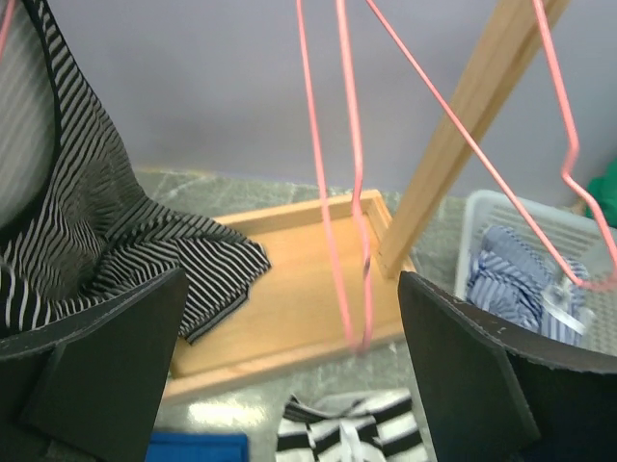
The depth of pixel (546, 209) is 58.0cm.
Going straight from pixel (518, 160) to pixel (497, 321) covers 63.4cm.
Of pixel (107, 128) and pixel (57, 47), the one sitting further away is pixel (107, 128).
Looking through the camera, pixel (556, 241) is about 59.8cm away.
Relative to the camera, pixel (497, 321) sits at a depth of 9.3cm.
Between pixel (355, 412) and pixel (518, 160), the nearer to the camera turns out to be pixel (355, 412).
From pixel (107, 128) to pixel (57, 47) it is 11.1cm.
Straight-line distance, pixel (556, 241) to pixel (355, 412): 42.0cm.
